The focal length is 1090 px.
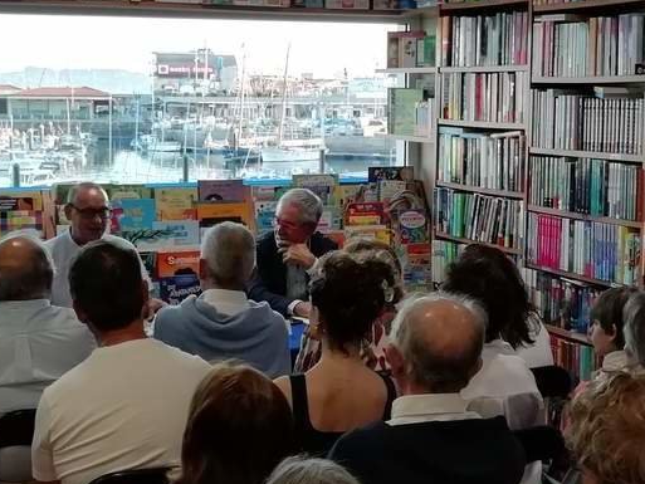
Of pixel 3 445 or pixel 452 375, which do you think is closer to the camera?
pixel 452 375

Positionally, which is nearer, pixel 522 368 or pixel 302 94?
pixel 522 368

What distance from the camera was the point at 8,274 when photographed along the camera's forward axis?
139 inches

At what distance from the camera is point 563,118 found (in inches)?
219

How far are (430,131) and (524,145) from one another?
0.98 meters

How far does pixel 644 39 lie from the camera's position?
16.3 ft

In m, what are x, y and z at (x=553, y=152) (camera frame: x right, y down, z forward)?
(1.21, -0.47, 5.65)

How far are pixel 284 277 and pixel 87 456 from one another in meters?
2.54

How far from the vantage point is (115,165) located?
21.6ft

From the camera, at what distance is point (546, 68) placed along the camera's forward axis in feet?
18.5

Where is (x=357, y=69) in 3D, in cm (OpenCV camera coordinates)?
(23, -114, 716)

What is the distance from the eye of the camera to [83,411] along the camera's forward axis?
8.88 feet

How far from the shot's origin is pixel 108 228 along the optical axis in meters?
5.64

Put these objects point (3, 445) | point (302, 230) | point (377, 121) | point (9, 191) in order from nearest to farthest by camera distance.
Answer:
point (3, 445) → point (302, 230) → point (9, 191) → point (377, 121)

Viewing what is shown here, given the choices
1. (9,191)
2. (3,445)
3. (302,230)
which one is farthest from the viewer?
(9,191)

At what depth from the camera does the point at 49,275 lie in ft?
11.8

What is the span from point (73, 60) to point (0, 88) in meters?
0.45

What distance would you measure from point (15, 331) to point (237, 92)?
140 inches

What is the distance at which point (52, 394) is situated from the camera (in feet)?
8.98

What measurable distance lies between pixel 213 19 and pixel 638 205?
2.94 metres

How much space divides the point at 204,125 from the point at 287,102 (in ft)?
1.88

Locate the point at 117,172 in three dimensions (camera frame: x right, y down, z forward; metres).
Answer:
(-1.24, -0.42, 6.60)

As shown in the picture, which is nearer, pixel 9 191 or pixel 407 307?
pixel 407 307
